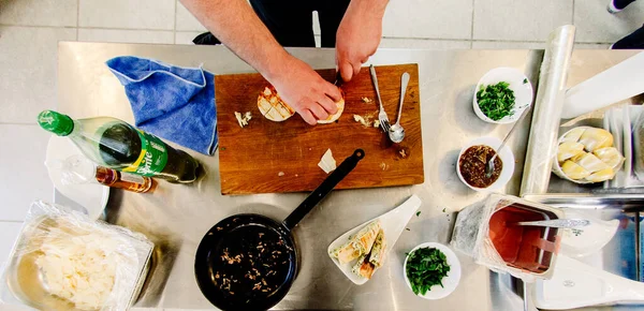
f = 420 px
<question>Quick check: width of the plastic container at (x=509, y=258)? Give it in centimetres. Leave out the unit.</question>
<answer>16.7</answer>
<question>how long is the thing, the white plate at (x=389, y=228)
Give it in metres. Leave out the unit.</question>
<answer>0.273</answer>
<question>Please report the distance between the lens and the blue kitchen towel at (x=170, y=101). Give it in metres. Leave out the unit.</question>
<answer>1.089</answer>
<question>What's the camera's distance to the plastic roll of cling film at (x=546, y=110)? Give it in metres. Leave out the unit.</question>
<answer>1.042</answer>
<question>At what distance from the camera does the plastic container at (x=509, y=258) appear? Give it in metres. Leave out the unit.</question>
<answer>0.962</answer>
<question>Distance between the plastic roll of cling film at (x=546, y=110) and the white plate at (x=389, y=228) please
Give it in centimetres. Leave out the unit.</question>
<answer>49.2</answer>
